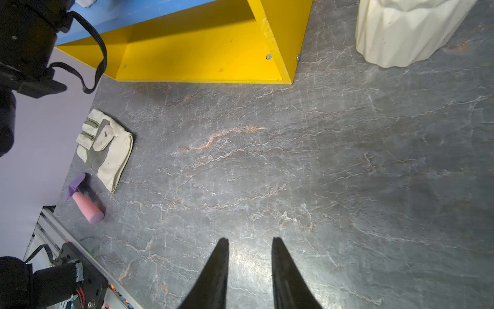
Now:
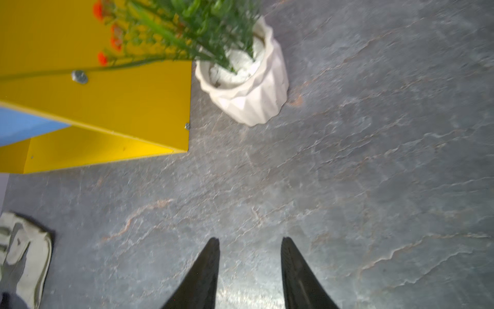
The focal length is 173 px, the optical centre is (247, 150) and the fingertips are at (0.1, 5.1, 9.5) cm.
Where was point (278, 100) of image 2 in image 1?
[445, 37]
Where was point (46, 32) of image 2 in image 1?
out of view
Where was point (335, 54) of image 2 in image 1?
out of view
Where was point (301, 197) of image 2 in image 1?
[439, 155]
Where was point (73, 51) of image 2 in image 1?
out of view
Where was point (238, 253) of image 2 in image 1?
[336, 195]
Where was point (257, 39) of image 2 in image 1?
out of view
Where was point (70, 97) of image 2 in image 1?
out of view
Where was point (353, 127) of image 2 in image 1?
out of view
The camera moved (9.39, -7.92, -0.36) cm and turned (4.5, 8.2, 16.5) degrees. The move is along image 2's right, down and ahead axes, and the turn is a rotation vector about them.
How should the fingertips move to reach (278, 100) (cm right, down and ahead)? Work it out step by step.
Match in image 1: (445, 37)
Lens distortion: small
Without the rotation = (445, 37) rotated by (-4.5, -8.2, -16.5) degrees = (358, 28)
Disparity in x = 358 - 278 = 80 px
Pixels from centre = 358 - 247 = 111 px
Depth = (focal length × move right - pixels from centre × move ahead) / disparity = (173 × 9.39 - 111 × (-0.36)) / 80 = (1624.47 - (-39.96)) / 80 = 1664.43 / 80 = 20.8 cm
Right of the camera ≈ 3.6 cm
Down from the camera ≈ -5.6 cm
Offset = (right, down, depth) - fingertips = (3.6, -5.6, 20.8) - (0.1, 5.1, 9.5) = (3.5, -10.7, 11.3) cm
Between the fingers? no
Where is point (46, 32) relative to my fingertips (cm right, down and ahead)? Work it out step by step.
Match in image 1: out of view, so can't triangulate
Depth by eye ≈ 12.6 cm
Right of the camera ≈ -14.7 cm
Down from the camera ≈ -8.0 cm
Offset = (right, down, depth) - fingertips = (-14.7, -8.0, 12.6) - (0.1, 5.1, 9.5) = (-14.8, -13.1, 3.1) cm
Between the fingers? no
